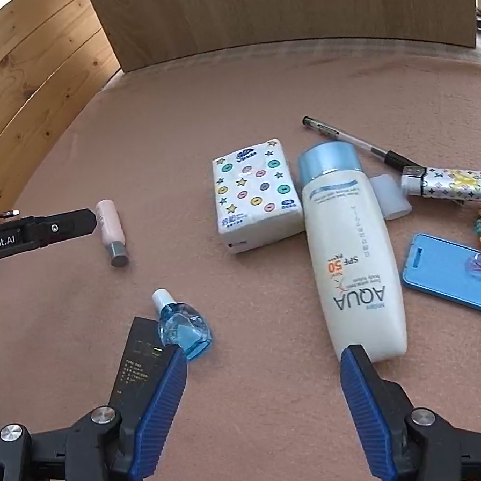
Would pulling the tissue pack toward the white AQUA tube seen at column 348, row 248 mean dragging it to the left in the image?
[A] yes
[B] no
B
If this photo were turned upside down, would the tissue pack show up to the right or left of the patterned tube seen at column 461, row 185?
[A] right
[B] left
A
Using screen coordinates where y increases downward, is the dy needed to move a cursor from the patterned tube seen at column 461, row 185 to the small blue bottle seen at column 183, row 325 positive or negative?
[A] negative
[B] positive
B
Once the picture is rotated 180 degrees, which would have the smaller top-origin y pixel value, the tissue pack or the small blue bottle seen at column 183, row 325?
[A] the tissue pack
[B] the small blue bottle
B
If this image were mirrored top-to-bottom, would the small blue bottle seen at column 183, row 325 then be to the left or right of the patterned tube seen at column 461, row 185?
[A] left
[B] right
A
